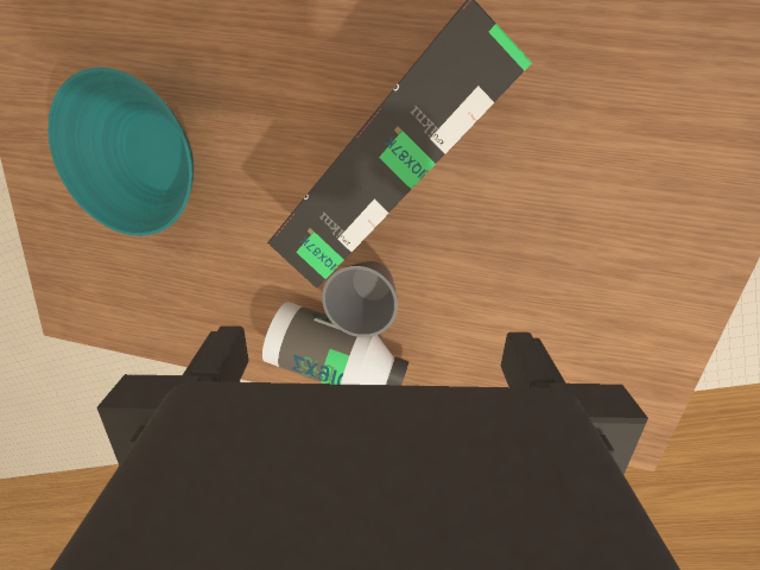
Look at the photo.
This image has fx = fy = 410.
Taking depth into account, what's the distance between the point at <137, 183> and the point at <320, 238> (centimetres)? 23.0
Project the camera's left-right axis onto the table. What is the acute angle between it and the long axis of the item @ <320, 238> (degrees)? 47
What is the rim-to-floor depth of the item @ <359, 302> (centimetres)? 4.6
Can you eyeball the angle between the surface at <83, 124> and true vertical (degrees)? 33
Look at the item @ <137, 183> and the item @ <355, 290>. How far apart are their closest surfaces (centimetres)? 12.9
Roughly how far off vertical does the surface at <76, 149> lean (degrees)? 32
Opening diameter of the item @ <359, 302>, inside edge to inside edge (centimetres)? 5.8
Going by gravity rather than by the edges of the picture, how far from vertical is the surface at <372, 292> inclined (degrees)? 89
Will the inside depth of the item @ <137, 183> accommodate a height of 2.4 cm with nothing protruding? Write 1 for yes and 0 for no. 1
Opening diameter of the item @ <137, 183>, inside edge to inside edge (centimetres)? 12.4
